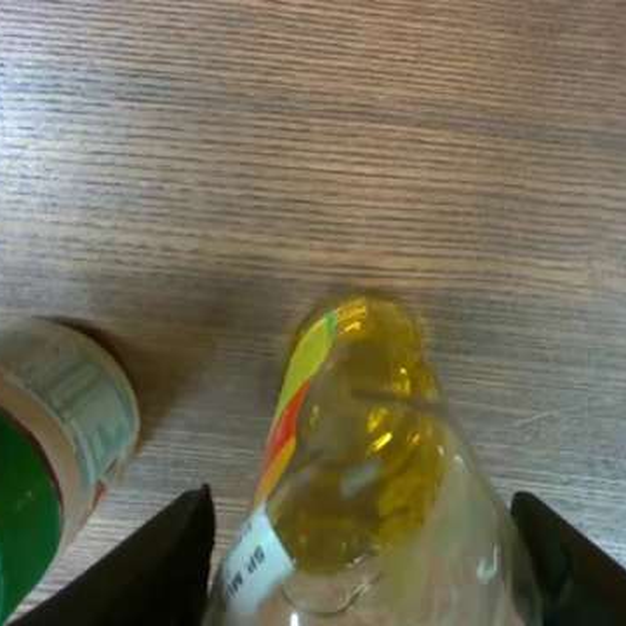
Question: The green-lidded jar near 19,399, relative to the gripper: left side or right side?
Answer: Left

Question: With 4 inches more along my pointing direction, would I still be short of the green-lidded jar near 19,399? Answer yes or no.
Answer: No

